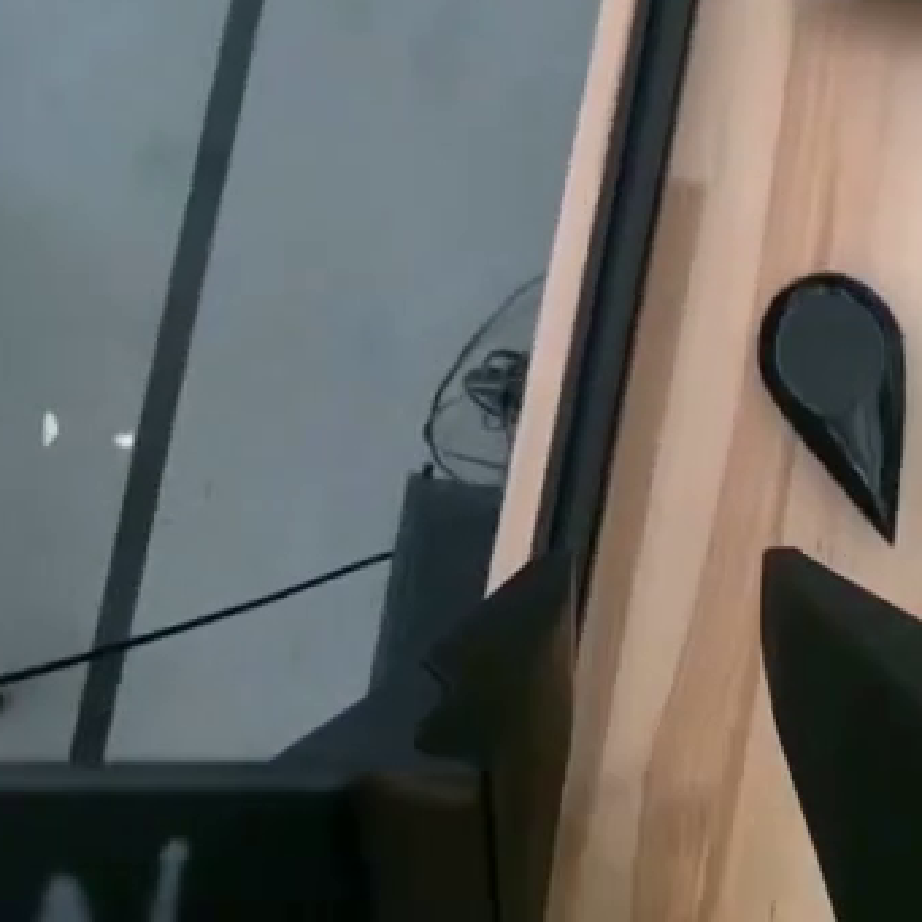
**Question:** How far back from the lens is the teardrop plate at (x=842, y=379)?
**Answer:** about 29.9 centimeters

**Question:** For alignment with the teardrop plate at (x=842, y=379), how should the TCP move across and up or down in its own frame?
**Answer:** 7.4 centimeters right / 2.6 centimeters down

